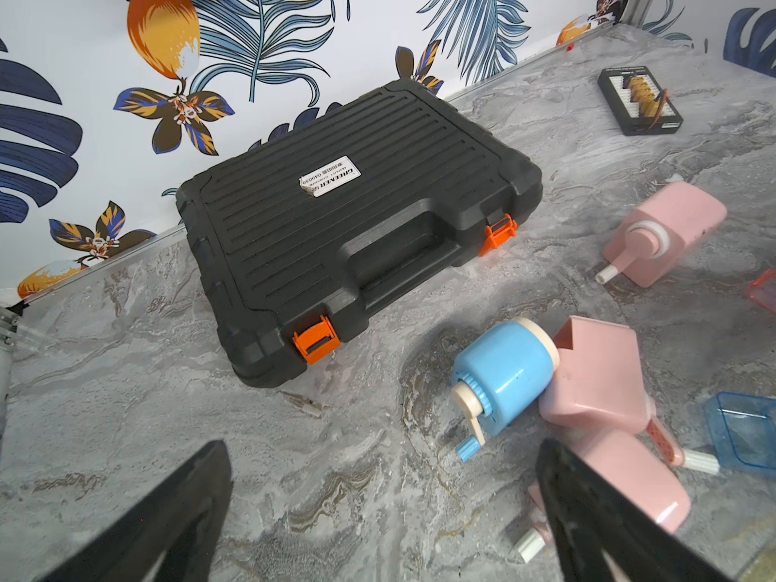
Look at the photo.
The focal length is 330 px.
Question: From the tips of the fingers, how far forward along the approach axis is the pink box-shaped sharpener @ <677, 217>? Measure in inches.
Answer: 8.7 inches.

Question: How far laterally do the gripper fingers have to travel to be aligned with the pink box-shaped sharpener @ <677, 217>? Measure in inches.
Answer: Right by 10.4 inches.

